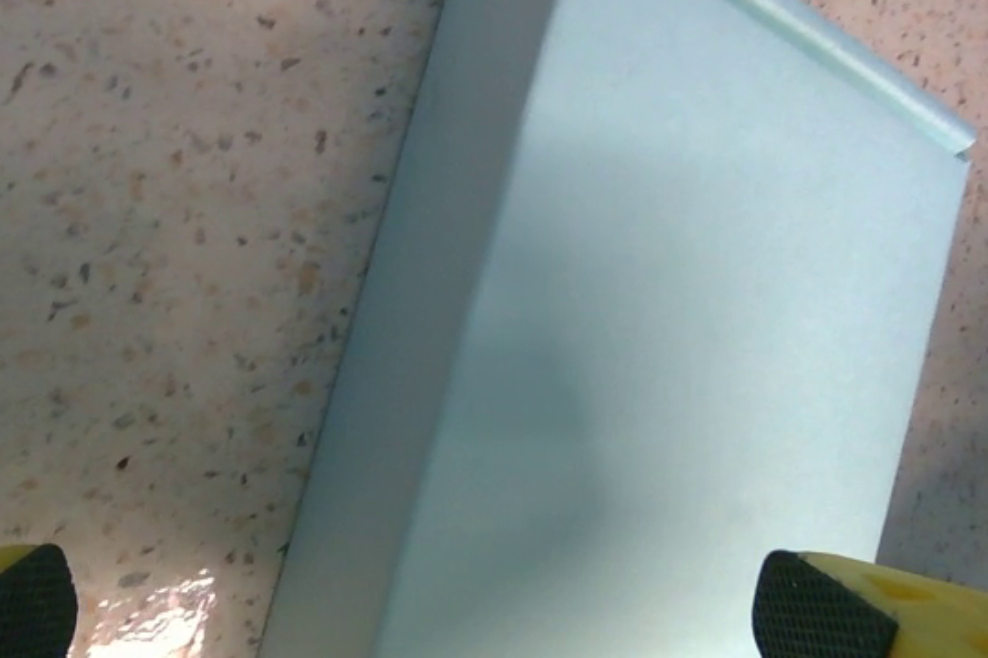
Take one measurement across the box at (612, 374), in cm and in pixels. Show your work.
Physical size ≈ 11.1 cm
Opposite edges: (360, 302), (899, 457)
Apparent size = √((899 − 360)² + (457 − 302)²) = 561 px
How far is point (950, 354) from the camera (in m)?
0.21
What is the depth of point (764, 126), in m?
0.12
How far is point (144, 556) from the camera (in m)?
0.12
